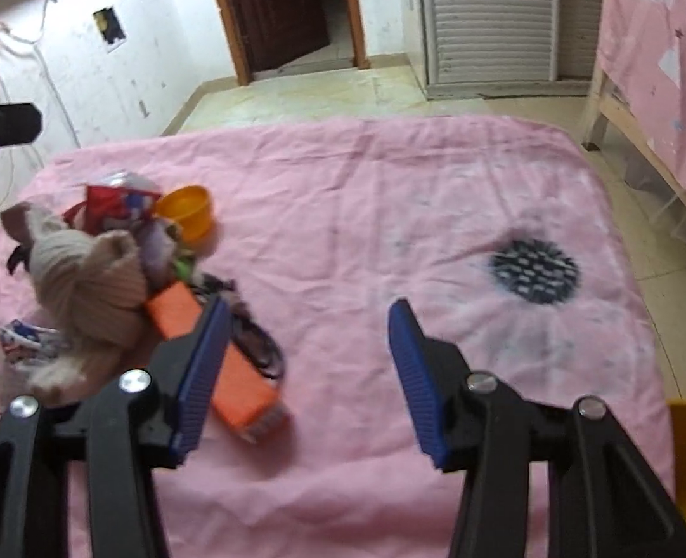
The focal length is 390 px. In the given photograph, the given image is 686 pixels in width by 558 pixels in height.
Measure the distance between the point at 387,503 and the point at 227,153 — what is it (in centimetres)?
29.0

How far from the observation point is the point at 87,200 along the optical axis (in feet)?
0.57

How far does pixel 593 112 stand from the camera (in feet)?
4.34

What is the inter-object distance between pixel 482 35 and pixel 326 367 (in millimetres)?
2007

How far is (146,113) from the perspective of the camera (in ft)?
5.67

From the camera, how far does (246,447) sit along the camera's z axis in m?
0.16

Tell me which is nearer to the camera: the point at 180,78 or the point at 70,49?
the point at 70,49

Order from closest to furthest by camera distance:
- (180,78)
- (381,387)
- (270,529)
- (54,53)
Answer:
(270,529) < (381,387) < (54,53) < (180,78)

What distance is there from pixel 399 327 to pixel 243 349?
95 millimetres

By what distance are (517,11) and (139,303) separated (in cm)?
207.9

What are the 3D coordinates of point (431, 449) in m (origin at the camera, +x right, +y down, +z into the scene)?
(0.020, 0.038, 0.078)

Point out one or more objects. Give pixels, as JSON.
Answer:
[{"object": "black cord", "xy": [260, 346]}]

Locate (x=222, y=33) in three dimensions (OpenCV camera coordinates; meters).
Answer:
(-0.773, -1.589, 2.097)

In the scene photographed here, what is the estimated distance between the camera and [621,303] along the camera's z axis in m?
0.17

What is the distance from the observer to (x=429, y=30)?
1583 mm

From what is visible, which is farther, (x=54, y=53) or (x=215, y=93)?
(x=215, y=93)

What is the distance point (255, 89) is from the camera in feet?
7.46

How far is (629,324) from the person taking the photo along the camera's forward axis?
165mm
